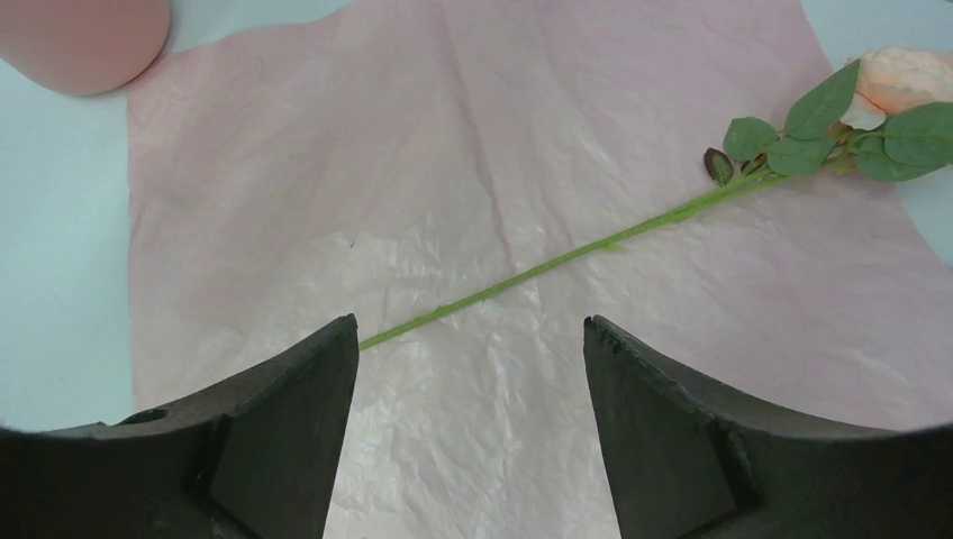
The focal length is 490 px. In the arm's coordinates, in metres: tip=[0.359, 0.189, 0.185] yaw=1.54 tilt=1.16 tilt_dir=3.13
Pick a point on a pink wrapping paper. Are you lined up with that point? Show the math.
Pink wrapping paper: pixel (386, 151)
Where the gripper would land if it went straight down: (481, 369)
Error right in the image ~ -0.068 m
Error up in the image ~ 0.155 m
Image right, in the arm's axes = (cos(yaw), sin(yaw)) = (cos(1.54), sin(1.54)) = (0.031, 1.000)
Image up, in the arm's axes = (-sin(yaw), cos(yaw)) = (-1.000, 0.031)
Move = error right * image right + error up * image up = -0.068 * (0.031, 1.000) + 0.155 * (-1.000, 0.031) = (-0.157, -0.063) m
Goal = tip + move = (0.359, 0.189) + (-0.157, -0.063) = (0.202, 0.126) m
Distance to move = sqrt((-0.157)**2 + (-0.063)**2) = 0.169 m
Lined up (within 0.02 m)? 0.169 >= 0.02, so no
